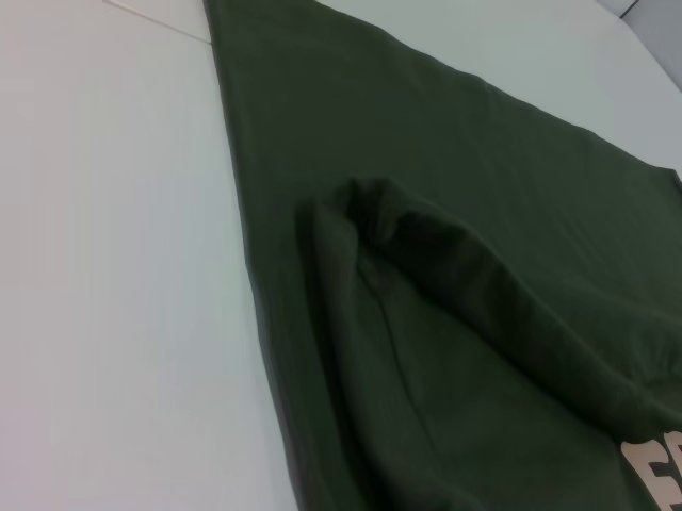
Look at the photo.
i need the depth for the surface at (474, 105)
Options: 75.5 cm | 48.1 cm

48.1 cm

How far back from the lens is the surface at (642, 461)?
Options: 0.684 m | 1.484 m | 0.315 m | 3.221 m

0.315 m

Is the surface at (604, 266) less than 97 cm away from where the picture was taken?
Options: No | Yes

Yes

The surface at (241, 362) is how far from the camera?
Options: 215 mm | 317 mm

215 mm

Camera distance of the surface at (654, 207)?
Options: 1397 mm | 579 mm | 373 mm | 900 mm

579 mm

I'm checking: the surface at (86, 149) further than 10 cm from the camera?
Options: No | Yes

Yes

